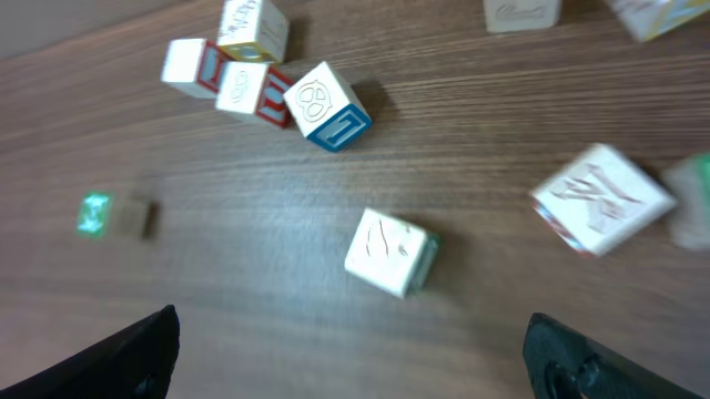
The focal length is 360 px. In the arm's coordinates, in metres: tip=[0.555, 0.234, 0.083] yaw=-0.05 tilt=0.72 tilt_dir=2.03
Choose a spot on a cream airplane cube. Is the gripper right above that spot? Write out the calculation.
Cream airplane cube: pixel (328, 112)
Going straight down, the gripper lands at: (421, 301)
Error right in the picture ≈ -0.037 m
Error up in the picture ≈ 0.090 m
Picture right, in the arm's axes = (cos(yaw), sin(yaw)) = (cos(-0.05), sin(-0.05)) = (0.999, -0.050)
Picture up, in the arm's axes = (-sin(yaw), cos(yaw)) = (0.050, 0.999)
Move = error right × picture right + error up × picture up = -0.037 × (0.999, -0.050) + 0.090 × (0.050, 0.999) = (-0.032, 0.092) m
Target = tip + move = (0.555, 0.234) + (-0.032, 0.092) = (0.523, 0.326) m
Distance to move = √((-0.032)² + 0.092²) = 0.097 m
Lined up (within 0.02 m)? 0.097 ≥ 0.02, so no
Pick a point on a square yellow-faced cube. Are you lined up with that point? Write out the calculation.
Square yellow-faced cube: pixel (252, 37)
Going straight down, the gripper lands at: (421, 301)
Error right in the picture ≈ -0.087 m
Error up in the picture ≈ 0.146 m
Picture right, in the arm's axes = (cos(yaw), sin(yaw)) = (cos(-0.05), sin(-0.05)) = (0.999, -0.050)
Picture up, in the arm's axes = (-sin(yaw), cos(yaw)) = (0.050, 0.999)
Move = error right × picture right + error up × picture up = -0.087 × (0.999, -0.050) + 0.146 × (0.050, 0.999) = (-0.080, 0.150) m
Target = tip + move = (0.555, 0.234) + (-0.080, 0.150) = (0.475, 0.384) m
Distance to move = √((-0.080)² + 0.150²) = 0.170 m
Lined up (within 0.02 m)? 0.170 ≥ 0.02, so no
